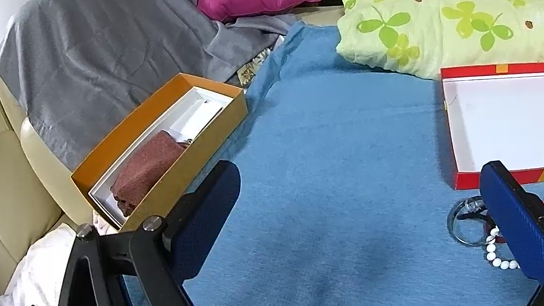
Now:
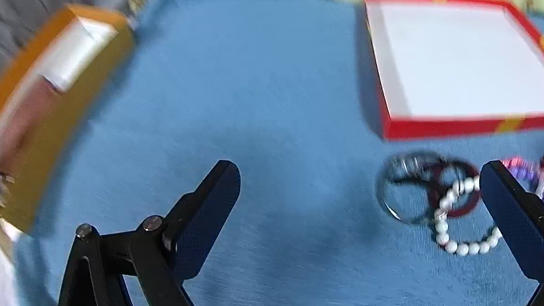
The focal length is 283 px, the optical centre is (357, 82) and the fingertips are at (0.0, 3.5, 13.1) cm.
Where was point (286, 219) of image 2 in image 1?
[381, 242]
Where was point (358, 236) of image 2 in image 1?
[432, 254]
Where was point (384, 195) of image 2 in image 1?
[453, 228]
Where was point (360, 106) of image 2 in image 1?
[437, 165]
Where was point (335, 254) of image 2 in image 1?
[414, 265]
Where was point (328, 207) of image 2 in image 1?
[412, 235]
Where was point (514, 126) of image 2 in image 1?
out of view
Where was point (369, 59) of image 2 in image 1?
[445, 127]
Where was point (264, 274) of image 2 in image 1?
[362, 278]
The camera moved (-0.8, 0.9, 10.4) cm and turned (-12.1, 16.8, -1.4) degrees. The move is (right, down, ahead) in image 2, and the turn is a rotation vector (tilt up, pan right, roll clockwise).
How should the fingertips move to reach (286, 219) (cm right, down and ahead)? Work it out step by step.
Same point in image 1: (381, 242)
Lens distortion: too large to triangulate
Depth by eye ≈ 19.0 cm
Right of the camera ≈ -5.4 cm
Down from the camera ≈ 10.4 cm
Offset = (right, down, depth) − fingertips = (-5.4, 10.4, 19.0) − (0.0, 3.5, 13.1) = (-5.4, 6.9, 5.9) cm
Between the fingers? no
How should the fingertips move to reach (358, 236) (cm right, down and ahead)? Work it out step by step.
Same point in image 1: (432, 254)
Lens distortion: too large to triangulate
Depth by eye ≈ 18.5 cm
Right of the camera ≈ 0.1 cm
Down from the camera ≈ 11.3 cm
Offset = (right, down, depth) − fingertips = (0.1, 11.3, 18.5) − (0.0, 3.5, 13.1) = (0.1, 7.8, 5.4) cm
Between the fingers? no
